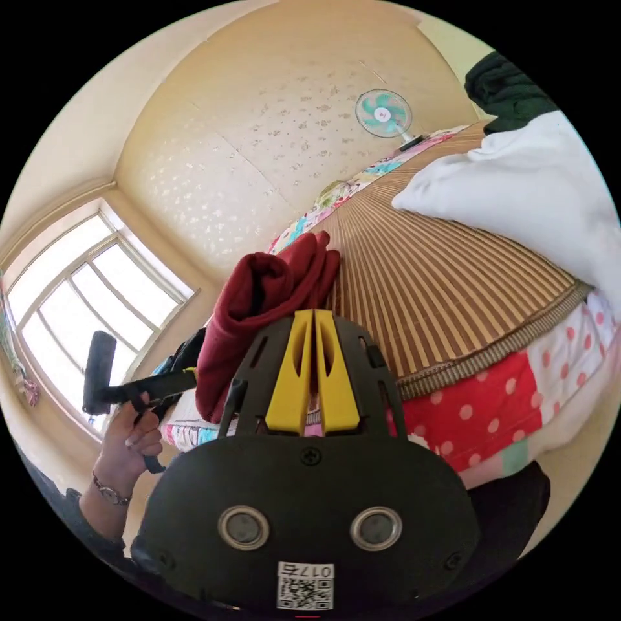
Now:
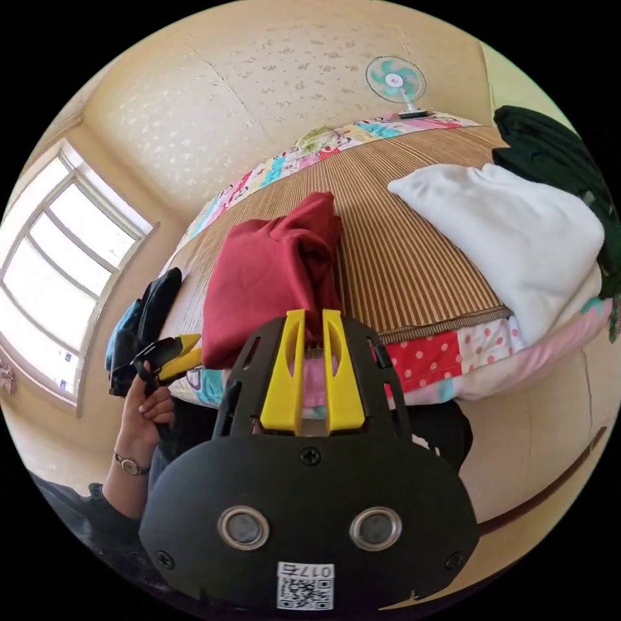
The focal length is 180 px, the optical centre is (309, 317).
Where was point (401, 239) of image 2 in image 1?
[414, 248]
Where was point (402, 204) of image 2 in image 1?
[410, 215]
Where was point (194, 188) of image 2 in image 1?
[230, 256]
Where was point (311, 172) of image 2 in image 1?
[326, 222]
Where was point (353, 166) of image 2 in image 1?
[361, 203]
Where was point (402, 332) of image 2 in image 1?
[431, 374]
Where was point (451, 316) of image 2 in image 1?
[512, 326]
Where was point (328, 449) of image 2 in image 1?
on the gripper
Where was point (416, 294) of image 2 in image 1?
[447, 308]
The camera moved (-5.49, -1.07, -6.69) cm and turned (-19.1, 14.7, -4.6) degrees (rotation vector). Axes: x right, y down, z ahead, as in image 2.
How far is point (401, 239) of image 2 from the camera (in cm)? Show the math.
Same point in image 1: (414, 248)
Lens distortion: too large to triangulate
Depth by eye ≈ 23.3 cm
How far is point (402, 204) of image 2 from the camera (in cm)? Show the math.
Same point in image 1: (410, 215)
Lens distortion: too large to triangulate
Depth by eye ≈ 26.8 cm
